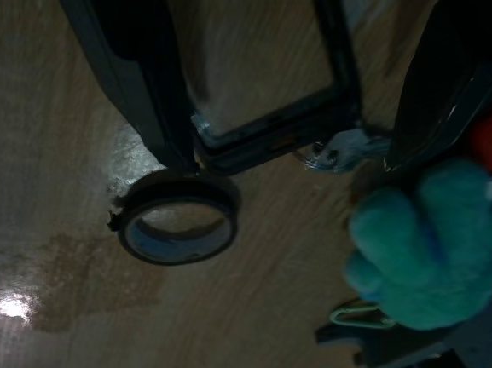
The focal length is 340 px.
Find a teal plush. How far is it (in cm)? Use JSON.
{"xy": [424, 261], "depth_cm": 14.4}
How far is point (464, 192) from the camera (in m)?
0.137
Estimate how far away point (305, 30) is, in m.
0.110
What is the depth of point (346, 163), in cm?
14.5
